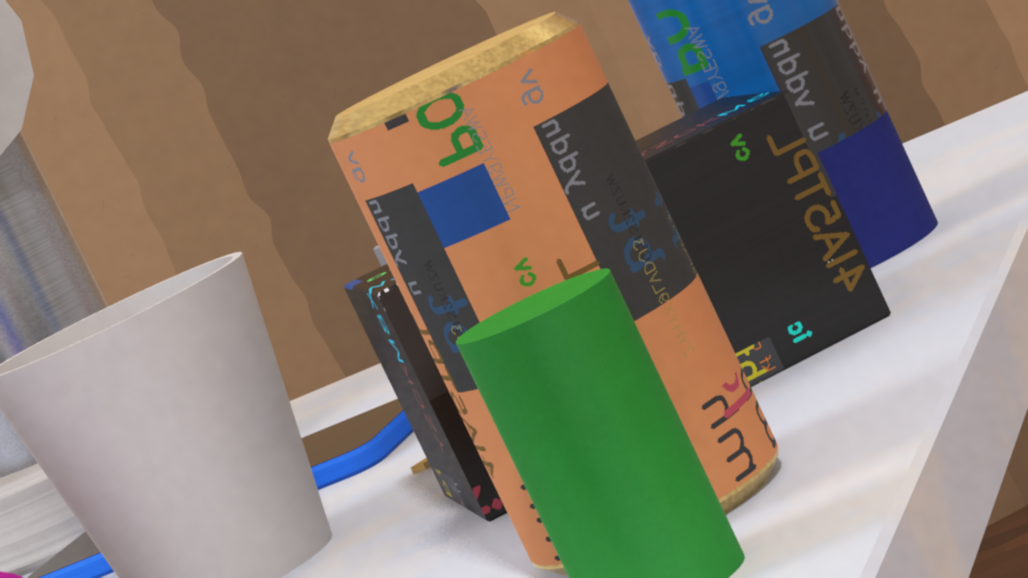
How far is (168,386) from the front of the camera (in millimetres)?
833

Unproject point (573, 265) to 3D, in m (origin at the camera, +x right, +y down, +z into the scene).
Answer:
(0.014, -0.005, 0.658)

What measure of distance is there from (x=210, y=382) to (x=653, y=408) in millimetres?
255

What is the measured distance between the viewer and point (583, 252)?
659mm

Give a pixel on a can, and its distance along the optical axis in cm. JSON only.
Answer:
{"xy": [531, 213], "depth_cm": 65.6}

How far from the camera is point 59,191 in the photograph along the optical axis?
333.6cm

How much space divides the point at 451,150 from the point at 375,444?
327 mm

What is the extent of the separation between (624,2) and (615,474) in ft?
9.442

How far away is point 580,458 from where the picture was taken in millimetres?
608

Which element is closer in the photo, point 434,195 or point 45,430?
point 434,195

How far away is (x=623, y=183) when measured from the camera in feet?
2.191

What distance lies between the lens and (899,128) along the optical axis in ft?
11.585

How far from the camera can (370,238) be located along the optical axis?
340.9 cm

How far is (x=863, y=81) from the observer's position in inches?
35.58

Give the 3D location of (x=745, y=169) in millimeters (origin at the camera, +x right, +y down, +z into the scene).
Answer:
(64, -33, 800)

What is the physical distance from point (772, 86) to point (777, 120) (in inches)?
3.53

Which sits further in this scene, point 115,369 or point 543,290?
point 115,369

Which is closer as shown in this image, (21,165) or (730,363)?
(730,363)
